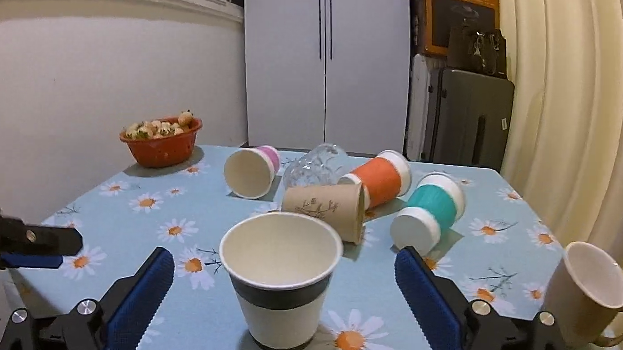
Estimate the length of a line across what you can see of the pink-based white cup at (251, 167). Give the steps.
Physical size: about 7.5 cm
Edge pixels: (249, 148), (256, 198)
Apparent size = sqrt((256 - 249)^2 + (198 - 148)^2) = 50 px
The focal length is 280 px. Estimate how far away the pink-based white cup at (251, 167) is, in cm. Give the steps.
Depth = focal length * physical size / apparent size = 280 * 7.5 / 50 = 42.0 cm
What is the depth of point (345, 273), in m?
0.26
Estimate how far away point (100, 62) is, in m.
0.65
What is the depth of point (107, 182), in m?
0.47
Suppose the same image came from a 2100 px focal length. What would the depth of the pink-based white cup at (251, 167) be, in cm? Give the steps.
Depth = focal length * physical size / apparent size = 2100 * 7.5 / 50 = 315.0 cm
